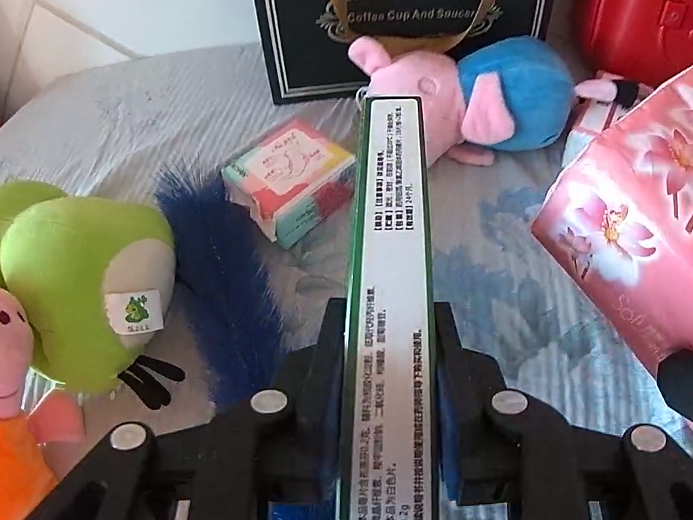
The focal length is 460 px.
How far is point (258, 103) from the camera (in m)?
0.450
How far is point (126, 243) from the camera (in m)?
0.237
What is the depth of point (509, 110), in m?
0.345
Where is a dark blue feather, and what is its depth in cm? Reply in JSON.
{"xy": [229, 290], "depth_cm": 30.1}
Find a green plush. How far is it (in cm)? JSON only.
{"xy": [85, 281], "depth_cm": 21.5}
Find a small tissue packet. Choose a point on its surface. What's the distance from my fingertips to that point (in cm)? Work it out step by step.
Where the fingertips would meet: at (380, 314), depth ~ 13.1 cm
Small tissue packet: at (292, 181), depth ~ 32.5 cm
Ahead = object depth - fingertip depth = 32.5 - 13.1 = 19.4 cm
Right of the fingertips ~ -6.3 cm
Down from the fingertips ~ -4.3 cm
Distance = sqrt(ahead**2 + right**2 + down**2) = sqrt(19.4**2 + (-6.3)**2 + (-4.3)**2) = 20.8 cm
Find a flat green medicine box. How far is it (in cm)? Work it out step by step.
Location: (387, 328)
Edges: (345, 343), (433, 343)
Apparent size = 433 - 345 = 88 px
Physical size ~ 2.0 cm
Distance = focal length * physical size / apparent size = 460 * 2.0 / 88 = 10.5 cm
